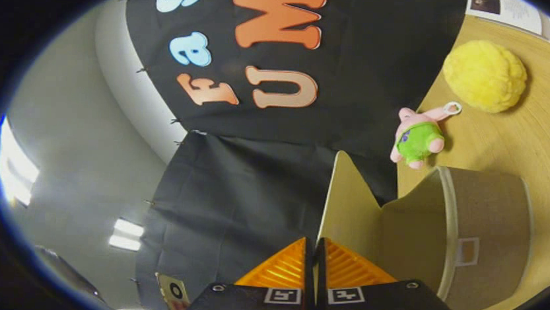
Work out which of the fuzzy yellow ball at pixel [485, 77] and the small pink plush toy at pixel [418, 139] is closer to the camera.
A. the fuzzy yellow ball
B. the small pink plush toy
A
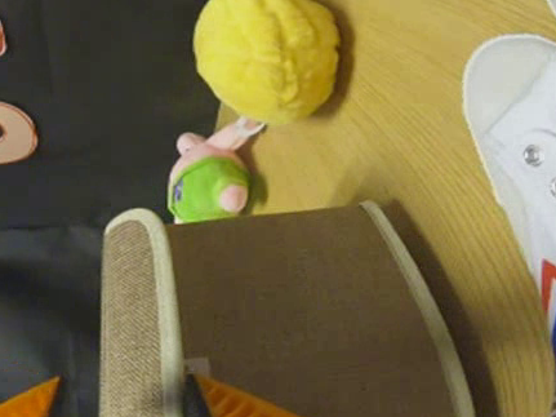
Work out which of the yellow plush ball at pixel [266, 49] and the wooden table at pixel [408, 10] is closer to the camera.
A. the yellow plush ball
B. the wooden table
B
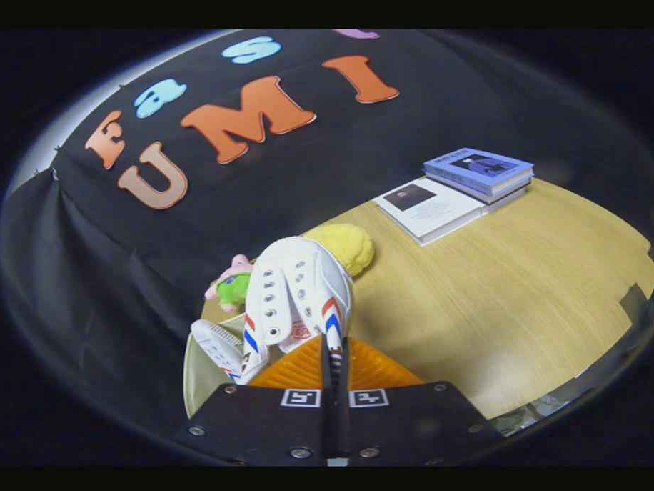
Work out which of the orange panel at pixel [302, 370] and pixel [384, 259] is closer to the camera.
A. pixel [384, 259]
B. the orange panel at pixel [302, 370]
B
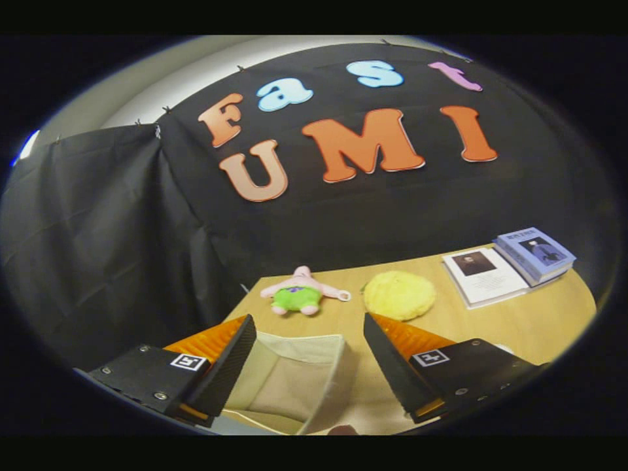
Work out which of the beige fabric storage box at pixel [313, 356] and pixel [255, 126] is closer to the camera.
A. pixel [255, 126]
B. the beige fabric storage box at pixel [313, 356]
B
